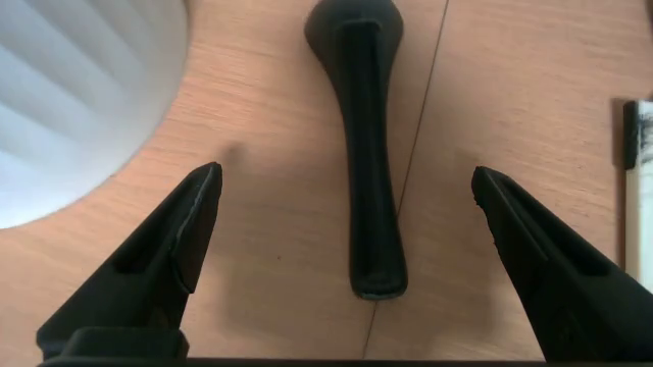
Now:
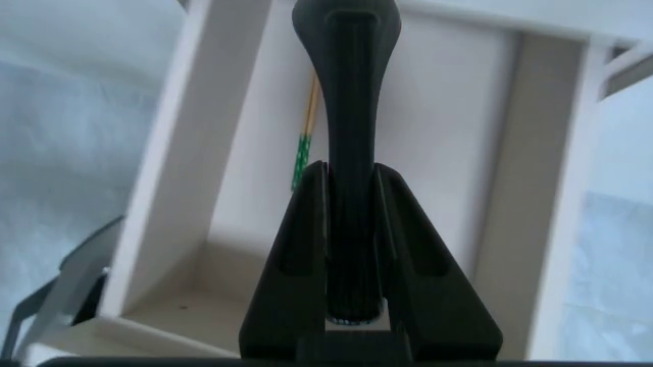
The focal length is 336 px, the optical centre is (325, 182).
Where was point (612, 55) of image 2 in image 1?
out of view
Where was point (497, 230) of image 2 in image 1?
out of view
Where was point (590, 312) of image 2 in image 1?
out of view
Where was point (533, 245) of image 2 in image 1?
out of view
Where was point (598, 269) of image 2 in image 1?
out of view
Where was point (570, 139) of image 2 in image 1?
out of view
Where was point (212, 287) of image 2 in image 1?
out of view
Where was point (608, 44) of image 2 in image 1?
out of view
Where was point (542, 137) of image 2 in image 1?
out of view
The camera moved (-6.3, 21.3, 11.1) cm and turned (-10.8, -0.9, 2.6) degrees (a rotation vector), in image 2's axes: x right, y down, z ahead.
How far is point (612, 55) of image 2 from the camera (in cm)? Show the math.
In image 1: out of view, so can't triangulate
Depth by eye ~ 24.5 cm
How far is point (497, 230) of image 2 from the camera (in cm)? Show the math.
In image 1: out of view, so can't triangulate
Depth by eye ~ 34.7 cm
